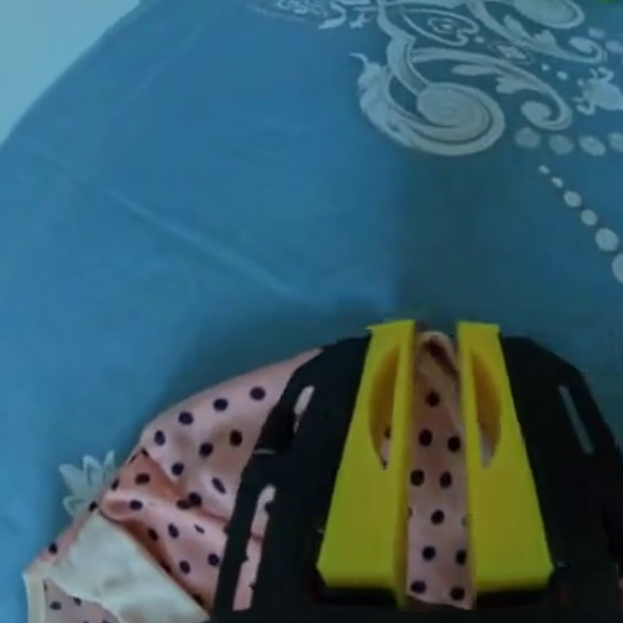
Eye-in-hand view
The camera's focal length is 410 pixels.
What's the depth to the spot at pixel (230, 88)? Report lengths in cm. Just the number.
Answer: 24.5
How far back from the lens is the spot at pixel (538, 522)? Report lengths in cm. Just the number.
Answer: 5.8
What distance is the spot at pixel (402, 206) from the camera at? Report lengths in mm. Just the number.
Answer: 199
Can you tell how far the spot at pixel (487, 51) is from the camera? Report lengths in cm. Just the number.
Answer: 22.9
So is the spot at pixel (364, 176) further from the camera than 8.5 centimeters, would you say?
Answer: Yes
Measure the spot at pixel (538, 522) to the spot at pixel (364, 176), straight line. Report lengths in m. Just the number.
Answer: 0.185
